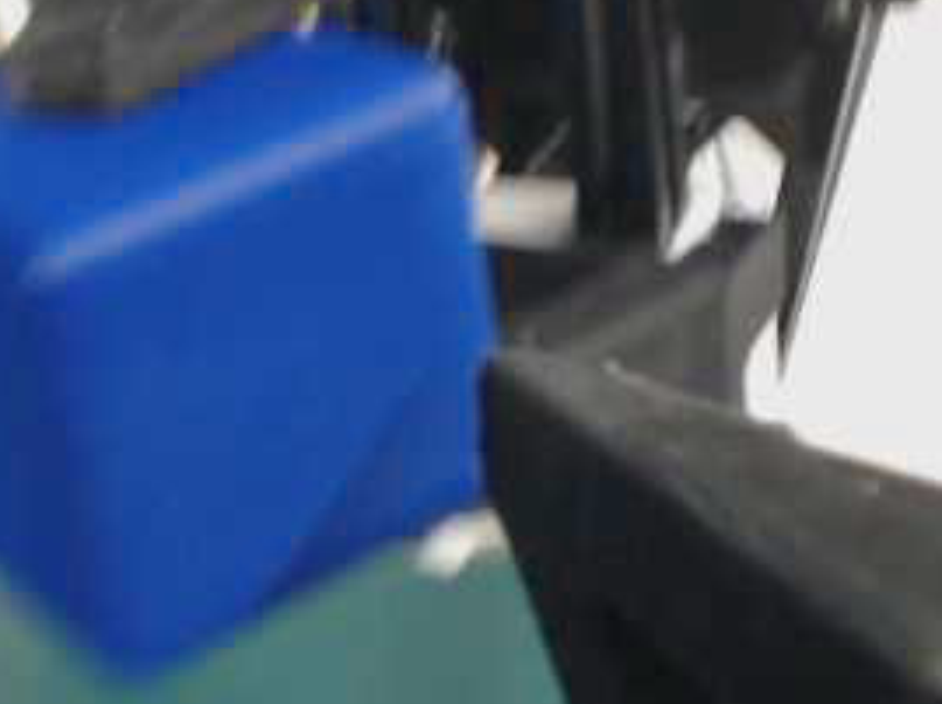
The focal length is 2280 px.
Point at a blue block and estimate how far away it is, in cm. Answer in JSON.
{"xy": [183, 327], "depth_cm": 16.6}
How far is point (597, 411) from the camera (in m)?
0.140
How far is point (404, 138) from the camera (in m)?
0.174
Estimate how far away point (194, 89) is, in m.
0.183
